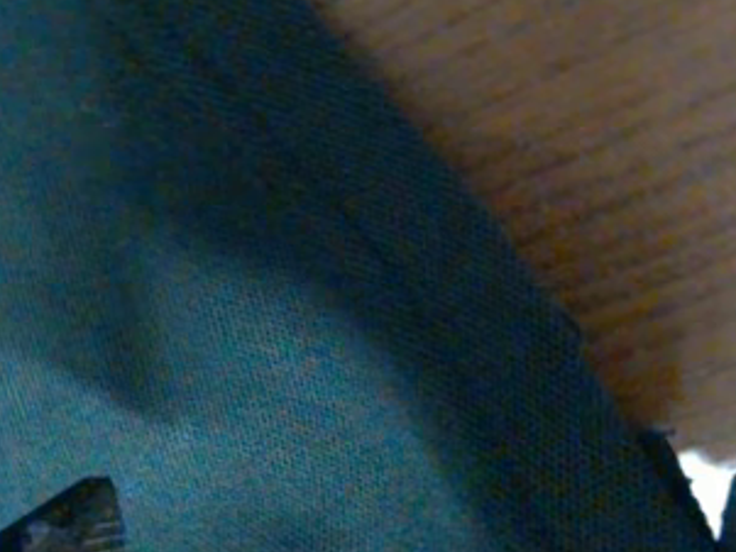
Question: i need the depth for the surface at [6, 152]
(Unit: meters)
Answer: About 0.105 meters

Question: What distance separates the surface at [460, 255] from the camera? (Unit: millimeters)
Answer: About 98 millimeters

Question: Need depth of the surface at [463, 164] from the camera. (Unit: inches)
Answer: About 3.8 inches

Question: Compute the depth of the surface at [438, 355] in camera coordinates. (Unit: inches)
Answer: About 4.0 inches

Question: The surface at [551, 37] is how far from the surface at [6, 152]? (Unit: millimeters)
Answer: About 71 millimeters

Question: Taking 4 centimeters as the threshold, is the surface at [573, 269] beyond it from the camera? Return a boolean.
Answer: True

